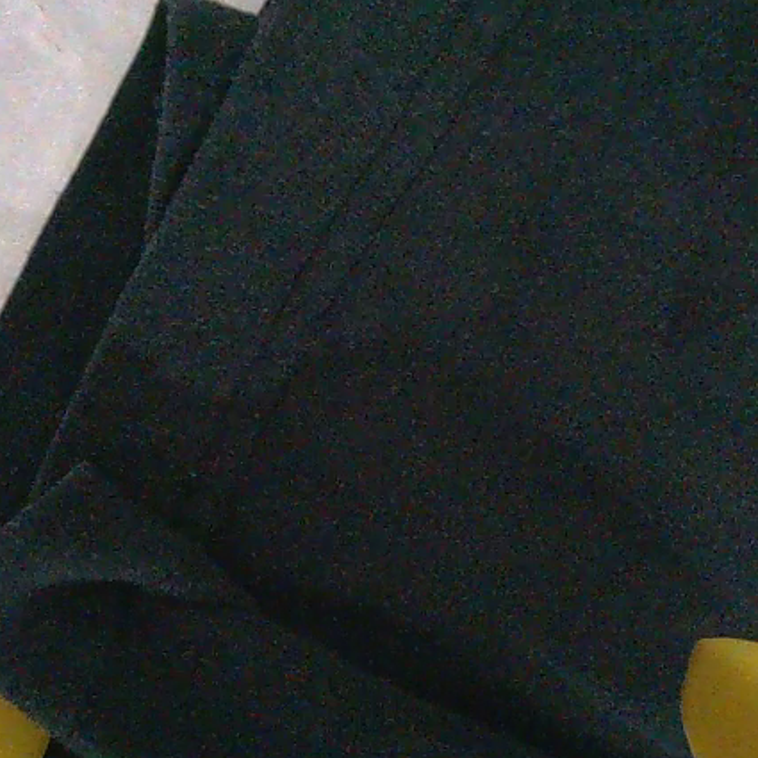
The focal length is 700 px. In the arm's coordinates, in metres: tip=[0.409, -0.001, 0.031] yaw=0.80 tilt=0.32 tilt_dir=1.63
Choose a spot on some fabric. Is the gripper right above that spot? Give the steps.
Fabric: at (462, 357)
Where the gripper would land: (346, 629)
Offset right in the image ~ 0.018 m
Offset up in the image ~ 0.040 m
Image right, in the arm's axes = (cos(yaw), sin(yaw)) = (cos(0.80), sin(0.80)) = (0.697, 0.717)
Image up, in the arm's axes = (-sin(yaw), cos(yaw)) = (-0.717, 0.697)
Move = offset right * image right + offset up * image up = 0.018 * (0.697, 0.717) + 0.040 * (-0.717, 0.697) = (-0.016, 0.041) m
New position = tip + move = (0.409, -0.001) + (-0.016, 0.041) = (0.393, 0.040) m
Distance to move = sqrt((-0.016)**2 + 0.041**2) = 0.044 m
Lined up (within 0.02 m)? 0.044 >= 0.02, so no
